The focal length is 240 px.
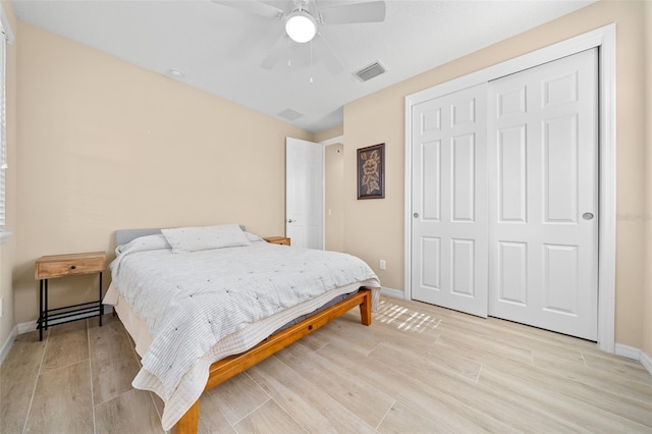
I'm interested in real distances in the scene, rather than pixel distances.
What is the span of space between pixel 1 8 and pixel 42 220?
1.58 metres

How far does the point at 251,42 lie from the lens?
2.30m

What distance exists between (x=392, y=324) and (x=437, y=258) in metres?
0.95

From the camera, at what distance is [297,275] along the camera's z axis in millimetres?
1687

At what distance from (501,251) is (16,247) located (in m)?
4.37

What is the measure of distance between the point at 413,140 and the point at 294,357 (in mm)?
2575

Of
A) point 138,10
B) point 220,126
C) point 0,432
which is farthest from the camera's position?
point 220,126

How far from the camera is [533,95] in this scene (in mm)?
2191

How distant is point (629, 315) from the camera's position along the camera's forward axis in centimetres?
177

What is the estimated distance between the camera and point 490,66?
2.38 m

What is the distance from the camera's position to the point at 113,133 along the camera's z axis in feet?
8.46

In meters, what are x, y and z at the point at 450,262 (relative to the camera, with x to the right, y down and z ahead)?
(1.35, 0.49, 2.66)

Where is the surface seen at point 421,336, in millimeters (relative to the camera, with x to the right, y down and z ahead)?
(804, 1010, 2064)

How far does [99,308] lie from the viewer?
2.37 m

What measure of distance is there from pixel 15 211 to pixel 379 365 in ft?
10.5

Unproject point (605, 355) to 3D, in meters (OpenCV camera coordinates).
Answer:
(2.03, 1.00, 1.78)

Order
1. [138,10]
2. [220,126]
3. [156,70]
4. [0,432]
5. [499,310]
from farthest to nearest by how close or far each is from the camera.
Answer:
[220,126], [156,70], [499,310], [138,10], [0,432]

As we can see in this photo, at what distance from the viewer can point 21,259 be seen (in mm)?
2121

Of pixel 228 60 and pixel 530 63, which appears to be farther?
pixel 228 60

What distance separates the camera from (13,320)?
2023 millimetres

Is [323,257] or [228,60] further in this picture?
[228,60]

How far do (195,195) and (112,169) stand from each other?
0.84 meters

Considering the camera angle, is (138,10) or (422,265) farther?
(422,265)
